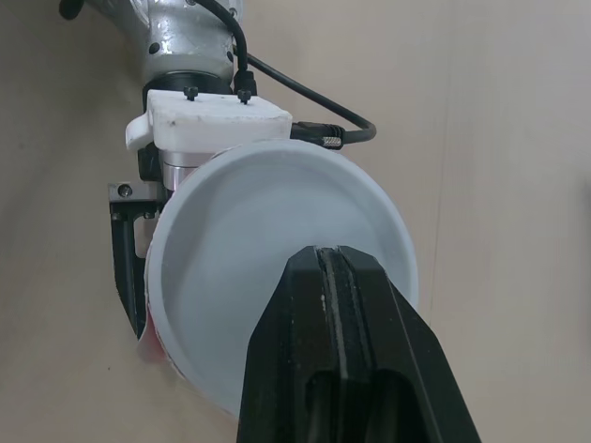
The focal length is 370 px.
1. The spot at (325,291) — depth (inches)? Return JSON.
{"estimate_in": 2.7}
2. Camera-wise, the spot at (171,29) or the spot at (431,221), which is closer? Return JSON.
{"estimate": "spot at (171,29)"}
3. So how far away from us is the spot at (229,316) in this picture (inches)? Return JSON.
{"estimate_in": 3.9}
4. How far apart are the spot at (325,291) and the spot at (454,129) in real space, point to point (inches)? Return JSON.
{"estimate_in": 12.3}
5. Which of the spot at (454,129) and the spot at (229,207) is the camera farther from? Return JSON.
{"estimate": "spot at (454,129)"}
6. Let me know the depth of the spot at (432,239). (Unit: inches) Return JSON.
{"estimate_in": 11.7}
